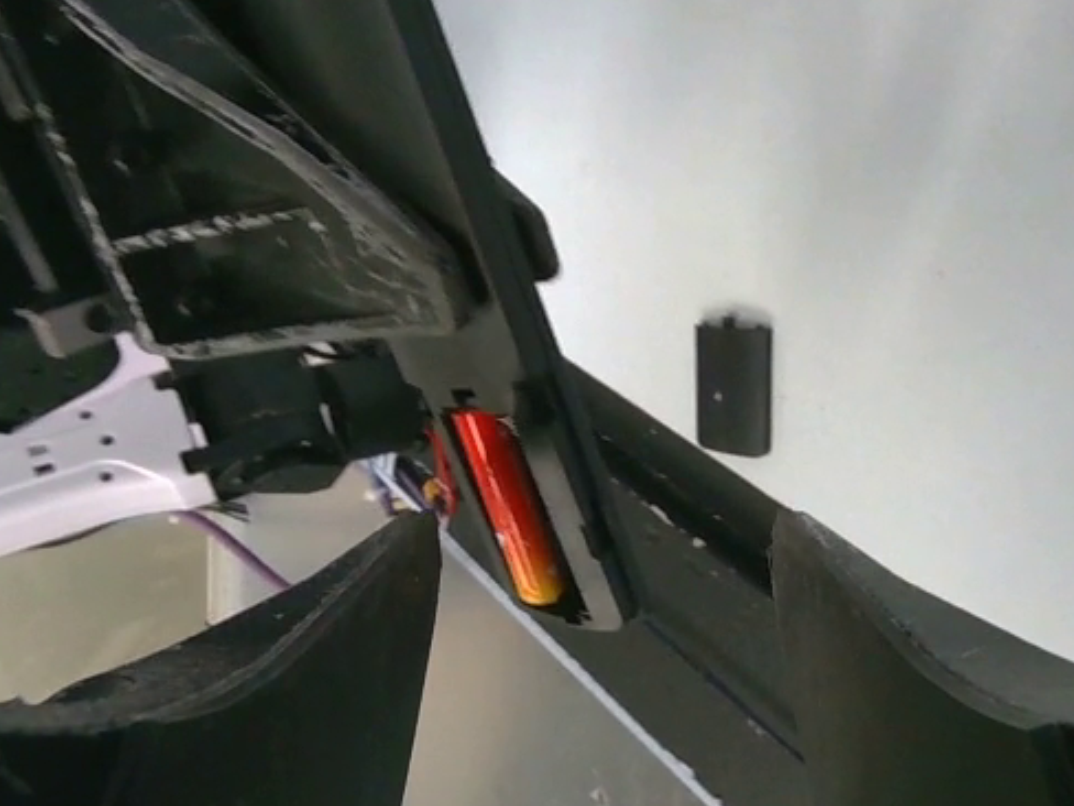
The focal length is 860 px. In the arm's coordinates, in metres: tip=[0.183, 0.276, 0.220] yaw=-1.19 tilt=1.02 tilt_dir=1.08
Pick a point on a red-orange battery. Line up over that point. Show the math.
Red-orange battery: pixel (491, 448)
Spot straight below the gripper: (1051, 404)
Offset right in the image: about -0.024 m
Offset up in the image: about 0.012 m, after correcting for the viewing angle (in raw pixels, the point is below the landing spot)
Image right, in the arm's axes = (cos(yaw), sin(yaw)) = (cos(-1.19), sin(-1.19)) = (0.372, -0.928)
Image up, in the arm's axes = (-sin(yaw), cos(yaw)) = (0.928, 0.372)
Move = offset right * image right + offset up * image up = -0.024 * (0.372, -0.928) + 0.012 * (0.928, 0.372) = (0.002, 0.027) m
Goal = tip + move = (0.183, 0.276) + (0.002, 0.027) = (0.185, 0.303) m
Distance to move = sqrt(0.002^2 + 0.027^2) = 0.027 m
Lined up before moving (within 0.02 m)? 0.027 >= 0.02, so no
